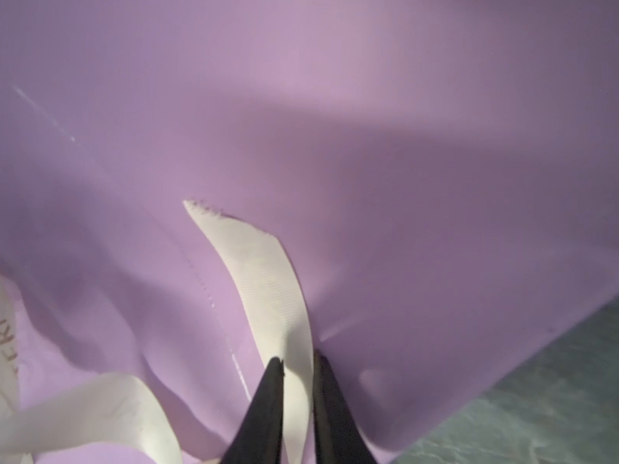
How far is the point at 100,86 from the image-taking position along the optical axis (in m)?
0.073

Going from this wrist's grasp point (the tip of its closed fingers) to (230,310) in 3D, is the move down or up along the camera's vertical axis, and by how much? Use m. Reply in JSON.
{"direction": "up", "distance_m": 0.019}

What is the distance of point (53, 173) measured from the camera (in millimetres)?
95

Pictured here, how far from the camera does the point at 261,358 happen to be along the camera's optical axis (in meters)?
0.101

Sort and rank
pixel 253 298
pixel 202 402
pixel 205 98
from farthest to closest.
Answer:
pixel 202 402 → pixel 253 298 → pixel 205 98

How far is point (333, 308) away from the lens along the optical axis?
8.6 cm

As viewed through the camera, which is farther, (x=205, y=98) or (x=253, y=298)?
(x=253, y=298)

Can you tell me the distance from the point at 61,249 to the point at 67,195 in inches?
1.18

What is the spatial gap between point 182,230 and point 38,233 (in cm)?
8.0

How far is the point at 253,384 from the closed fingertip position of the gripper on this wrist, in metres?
0.023

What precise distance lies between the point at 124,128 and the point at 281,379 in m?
0.090

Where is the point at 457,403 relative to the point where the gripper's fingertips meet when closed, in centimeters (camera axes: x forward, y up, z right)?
(0.4, -1.1, 5.9)

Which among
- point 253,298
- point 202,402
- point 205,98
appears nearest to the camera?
point 205,98

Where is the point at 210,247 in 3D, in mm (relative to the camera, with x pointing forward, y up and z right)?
(91, -5, -35)

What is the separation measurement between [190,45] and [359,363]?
10.1 centimetres

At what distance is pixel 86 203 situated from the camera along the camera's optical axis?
0.315ft

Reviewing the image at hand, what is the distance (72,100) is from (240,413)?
126 millimetres

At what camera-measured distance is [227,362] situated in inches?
4.22

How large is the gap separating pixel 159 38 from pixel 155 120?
0.020m

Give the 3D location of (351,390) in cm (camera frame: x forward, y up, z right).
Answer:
(9.4, -5.2, 1.4)

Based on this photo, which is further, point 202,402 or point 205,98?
point 202,402

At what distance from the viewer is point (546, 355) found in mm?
87

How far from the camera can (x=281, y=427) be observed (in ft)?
0.244

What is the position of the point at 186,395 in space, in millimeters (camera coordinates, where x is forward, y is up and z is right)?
(117, -69, -56)

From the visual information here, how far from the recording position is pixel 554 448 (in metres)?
0.094

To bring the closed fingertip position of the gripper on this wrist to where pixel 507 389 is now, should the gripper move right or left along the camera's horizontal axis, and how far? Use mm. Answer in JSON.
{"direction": "right", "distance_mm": 73}

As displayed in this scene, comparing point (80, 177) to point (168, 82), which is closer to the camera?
point (168, 82)
